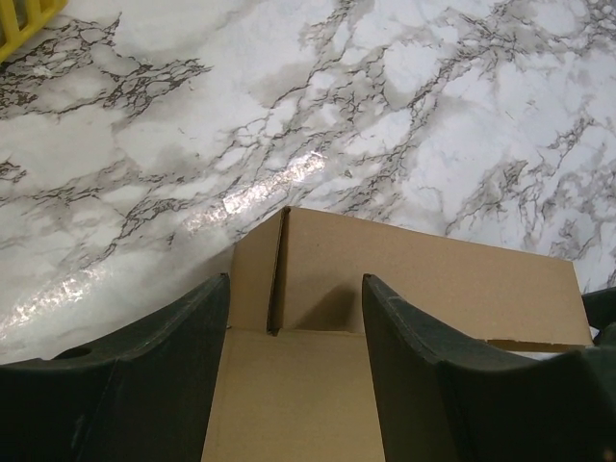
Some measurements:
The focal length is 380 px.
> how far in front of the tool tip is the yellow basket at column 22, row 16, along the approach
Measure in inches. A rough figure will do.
4 inches.
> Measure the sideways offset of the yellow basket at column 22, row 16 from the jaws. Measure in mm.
130 millimeters left.
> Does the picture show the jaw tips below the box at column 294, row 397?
No.
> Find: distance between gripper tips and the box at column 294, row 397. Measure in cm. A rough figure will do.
12 centimeters.
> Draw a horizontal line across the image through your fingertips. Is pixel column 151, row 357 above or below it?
Below.
